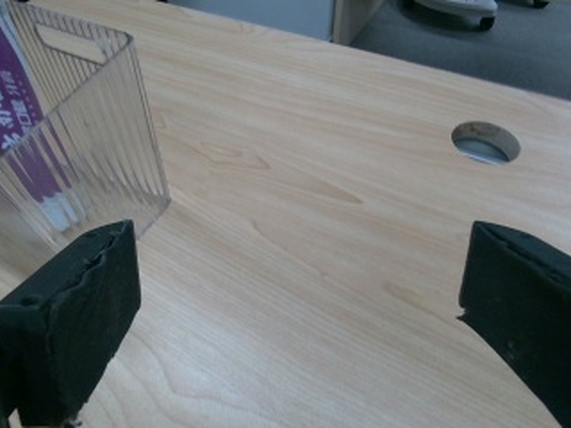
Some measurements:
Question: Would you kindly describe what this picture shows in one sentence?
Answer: Two dark gripper fingers reach over a light wood-grain tabletop with a round hole in it, and a clear ribbed plastic bin holding a purple and white item stands at the left.

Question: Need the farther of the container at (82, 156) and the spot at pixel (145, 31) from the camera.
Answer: The spot at pixel (145, 31).

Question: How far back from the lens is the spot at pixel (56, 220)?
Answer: Approximately 18.0cm.

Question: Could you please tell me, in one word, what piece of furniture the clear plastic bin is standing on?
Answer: Table

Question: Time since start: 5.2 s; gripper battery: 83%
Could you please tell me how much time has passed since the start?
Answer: 5.2 s

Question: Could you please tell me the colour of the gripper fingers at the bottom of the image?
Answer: The gripper fingers are black.

